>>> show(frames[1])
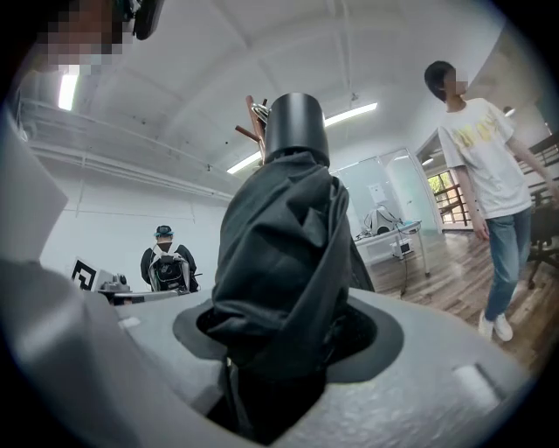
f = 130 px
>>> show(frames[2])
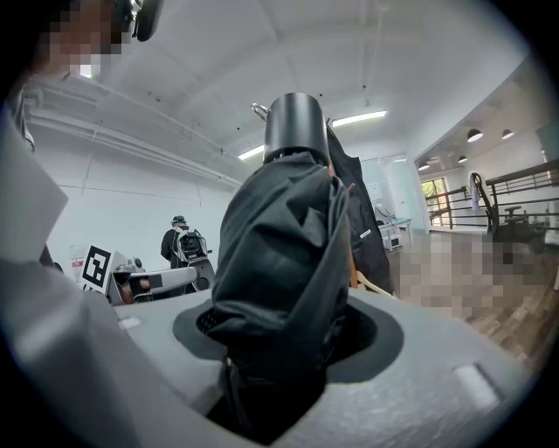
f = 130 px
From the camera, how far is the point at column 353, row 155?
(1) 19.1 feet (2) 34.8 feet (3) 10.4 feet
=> (3) 10.4 feet
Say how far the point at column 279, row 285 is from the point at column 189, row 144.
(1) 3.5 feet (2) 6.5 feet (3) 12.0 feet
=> (3) 12.0 feet
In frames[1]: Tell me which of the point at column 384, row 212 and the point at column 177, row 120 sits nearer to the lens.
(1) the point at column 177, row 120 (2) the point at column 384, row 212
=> (2) the point at column 384, row 212
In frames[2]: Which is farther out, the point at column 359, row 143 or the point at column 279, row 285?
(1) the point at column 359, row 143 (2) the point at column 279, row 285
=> (1) the point at column 359, row 143
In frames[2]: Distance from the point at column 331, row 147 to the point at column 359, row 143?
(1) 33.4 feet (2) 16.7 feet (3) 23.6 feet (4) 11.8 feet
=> (4) 11.8 feet
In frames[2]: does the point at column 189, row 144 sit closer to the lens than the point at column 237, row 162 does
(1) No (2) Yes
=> (2) Yes
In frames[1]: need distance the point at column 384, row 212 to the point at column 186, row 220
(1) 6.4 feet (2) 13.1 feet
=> (2) 13.1 feet
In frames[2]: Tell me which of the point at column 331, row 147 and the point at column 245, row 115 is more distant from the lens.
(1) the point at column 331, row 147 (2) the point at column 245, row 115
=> (2) the point at column 245, row 115
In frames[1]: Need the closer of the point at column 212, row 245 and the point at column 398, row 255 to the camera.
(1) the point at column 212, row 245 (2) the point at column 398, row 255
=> (2) the point at column 398, row 255
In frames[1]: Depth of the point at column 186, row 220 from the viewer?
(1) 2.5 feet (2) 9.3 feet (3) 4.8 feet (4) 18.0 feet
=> (2) 9.3 feet
